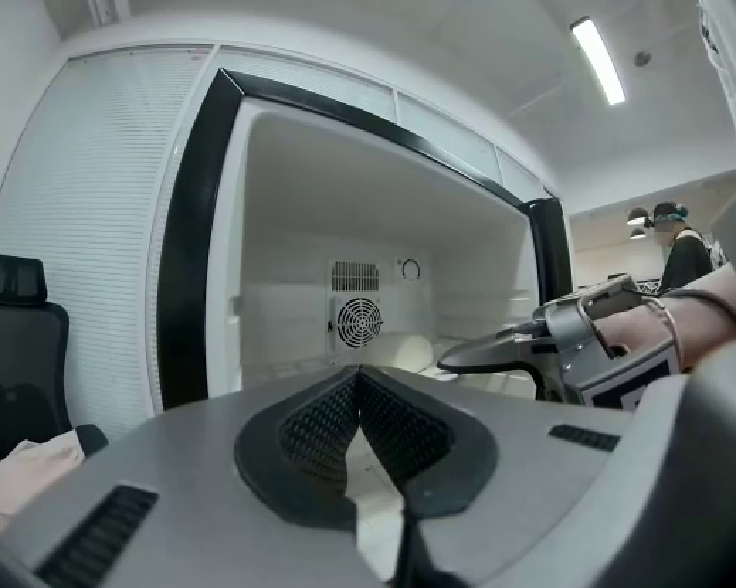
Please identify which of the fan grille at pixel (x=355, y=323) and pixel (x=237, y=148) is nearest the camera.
Pixel (x=237, y=148).
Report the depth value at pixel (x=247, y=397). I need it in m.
0.075 meters.
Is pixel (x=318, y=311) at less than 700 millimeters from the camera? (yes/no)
Yes.
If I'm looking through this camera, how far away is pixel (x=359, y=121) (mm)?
112 millimeters.
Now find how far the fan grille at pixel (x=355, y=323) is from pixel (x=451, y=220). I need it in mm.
205 millimeters.
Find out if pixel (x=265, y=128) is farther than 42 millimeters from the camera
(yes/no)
Yes.
